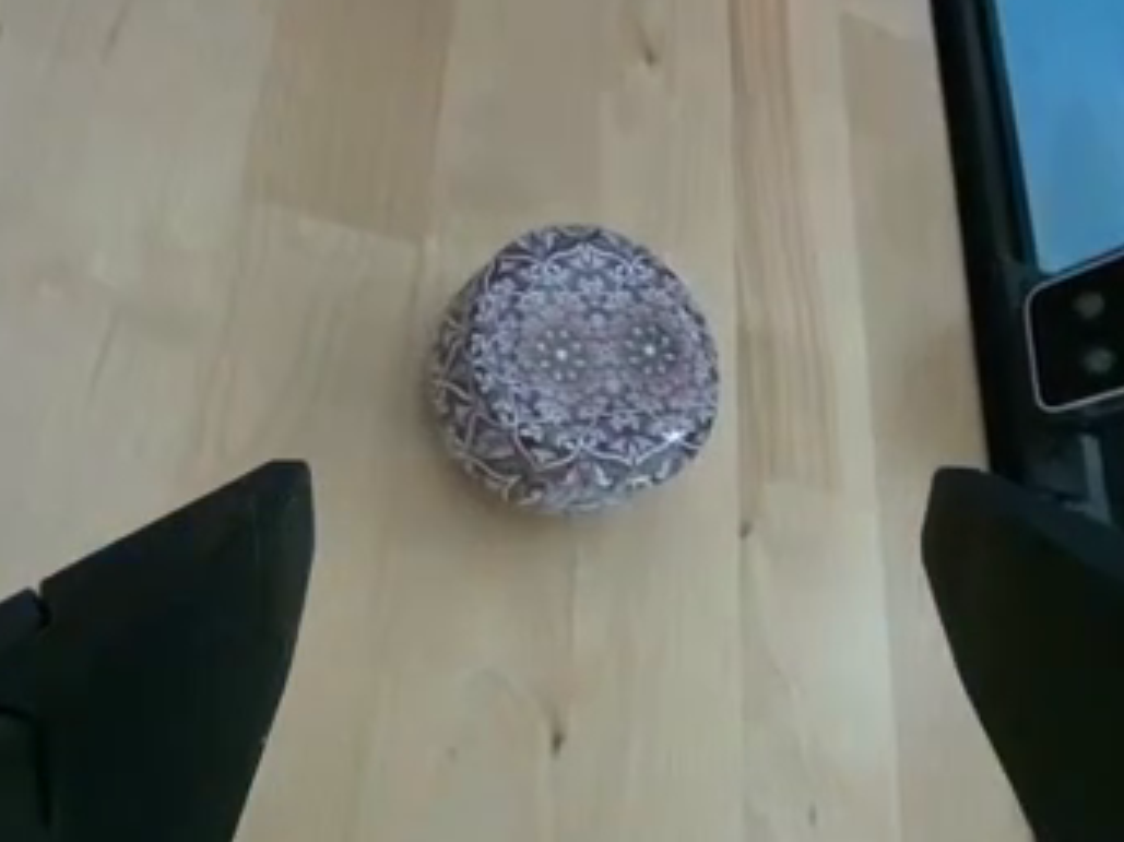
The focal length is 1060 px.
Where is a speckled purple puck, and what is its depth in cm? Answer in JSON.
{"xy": [571, 365], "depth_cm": 23.1}
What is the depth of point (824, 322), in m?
0.323
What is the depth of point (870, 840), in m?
0.263
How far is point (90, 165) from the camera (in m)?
0.244
